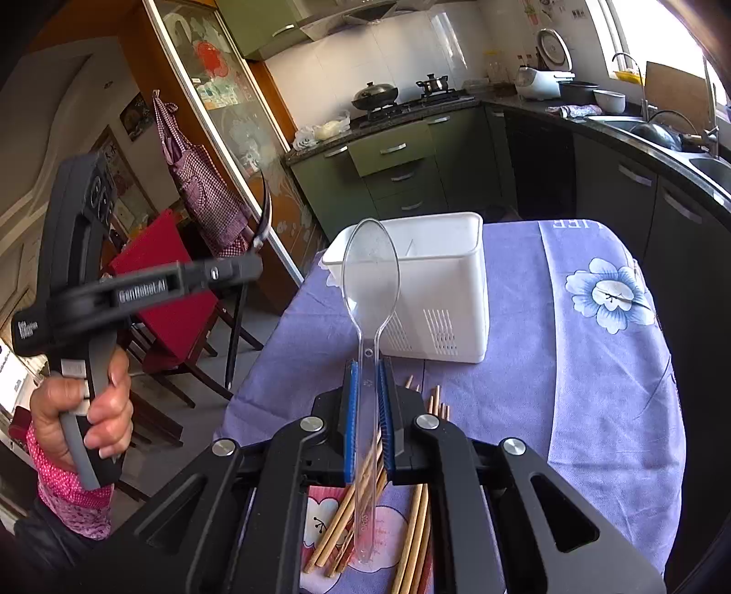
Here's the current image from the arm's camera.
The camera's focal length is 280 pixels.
**How far away does the cloth at column 570, row 389 sit from the point where this was shot, in m? Just the number.**
0.22

**How far away does the spot at pixel column 156, row 174 sit from the point where this was shot, in m? Just the number.**
2.06

**How far away does the spot at pixel column 253, row 395 sit from the point where this was shot, in m? Just the number.**
0.38

